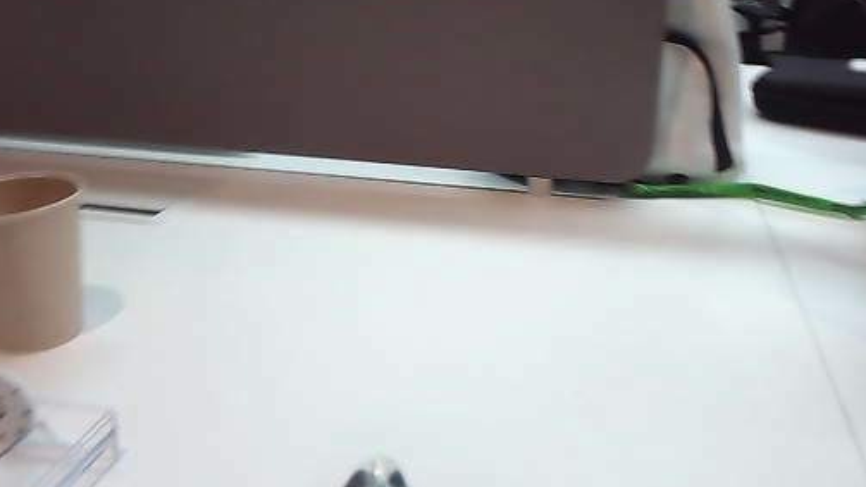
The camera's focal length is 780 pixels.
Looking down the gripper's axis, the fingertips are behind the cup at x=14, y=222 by 29.3 centimetres.
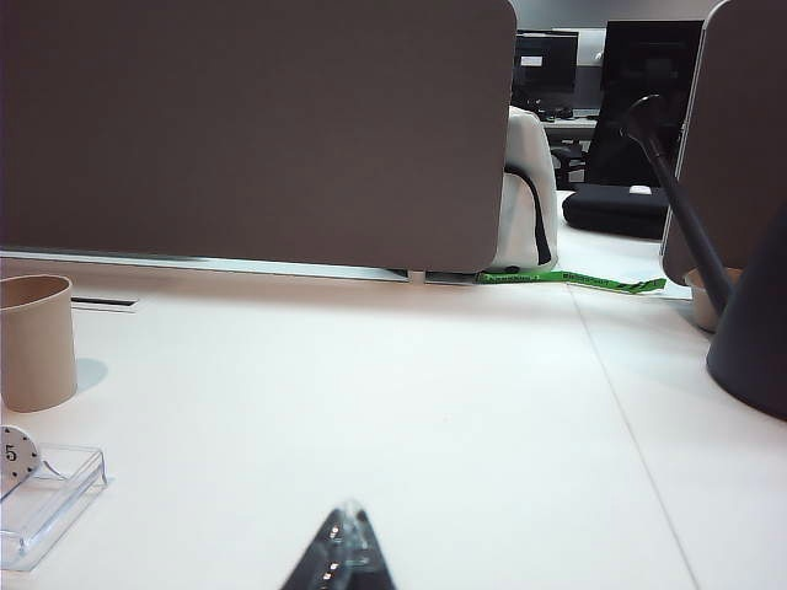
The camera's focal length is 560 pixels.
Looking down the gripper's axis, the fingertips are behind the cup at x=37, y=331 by 28.1 centimetres.
